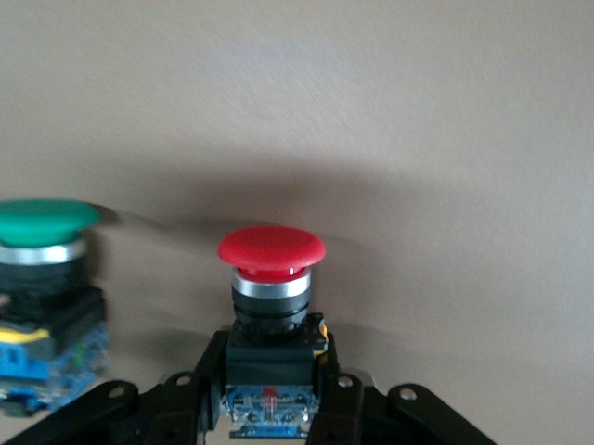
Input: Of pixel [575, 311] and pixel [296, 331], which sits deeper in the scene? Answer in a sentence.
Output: It would be pixel [575, 311].
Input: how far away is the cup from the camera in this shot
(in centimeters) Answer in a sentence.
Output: The camera can't see the cup from here.
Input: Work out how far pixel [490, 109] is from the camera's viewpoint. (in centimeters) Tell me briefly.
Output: Depth: 13.9 cm.
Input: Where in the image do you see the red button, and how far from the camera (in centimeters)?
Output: [272, 306], 12.4 cm
